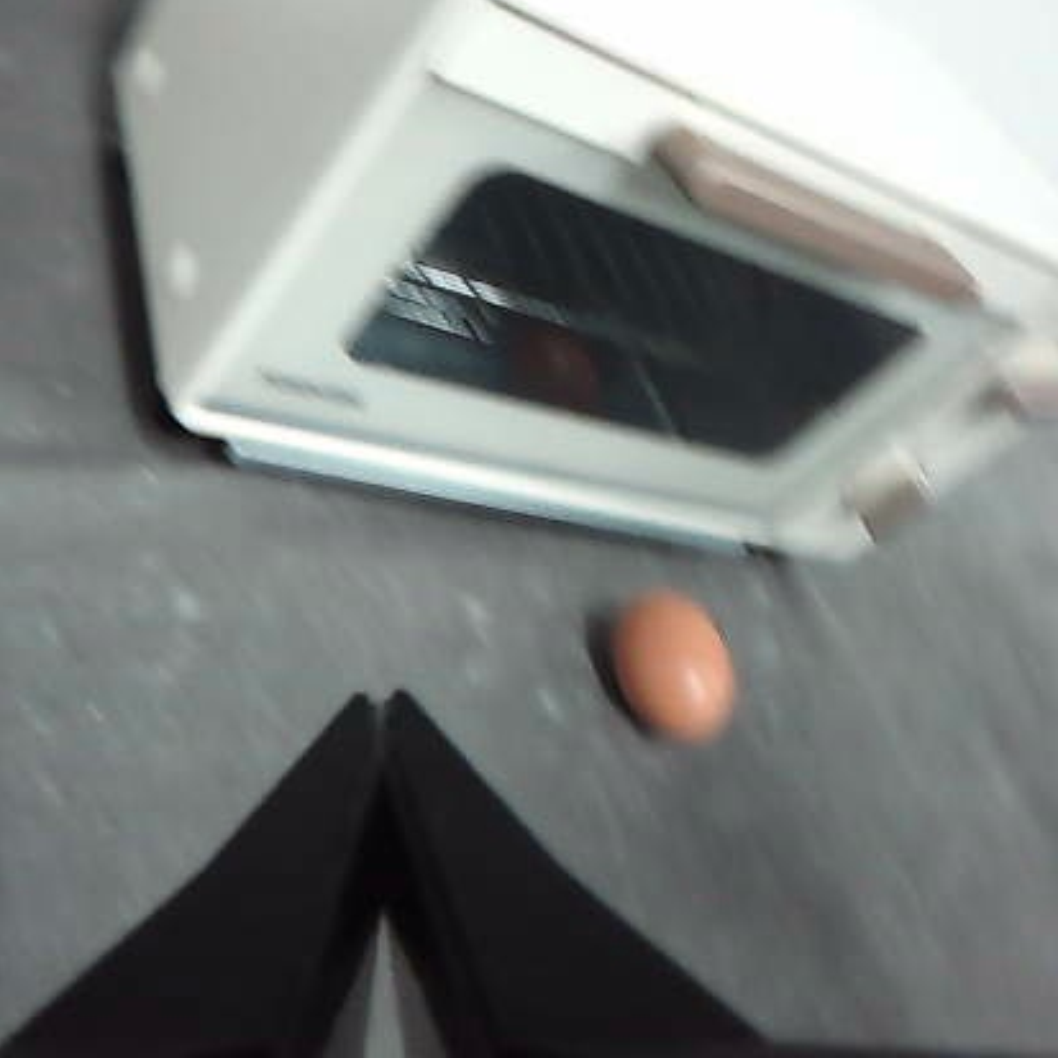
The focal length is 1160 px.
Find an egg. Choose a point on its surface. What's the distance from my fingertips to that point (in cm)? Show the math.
Where the fingertips would meet: pixel (392, 724), depth ≈ 12.3 cm
Egg: pixel (677, 667), depth ≈ 44.3 cm
Ahead = object depth − fingertip depth = 44.3 − 12.3 = 32.0 cm
Right of the fingertips ≈ 11.1 cm
Down from the fingertips ≈ 5.5 cm
Straight-line distance = √(ahead² + right² + down²) = √(32.0² + 11.1² + 5.5²) = 34.3 cm
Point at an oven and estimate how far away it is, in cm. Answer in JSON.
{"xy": [290, 139], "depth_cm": 34.2}
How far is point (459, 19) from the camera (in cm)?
29.0
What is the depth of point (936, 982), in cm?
44.9
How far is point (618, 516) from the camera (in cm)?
50.0
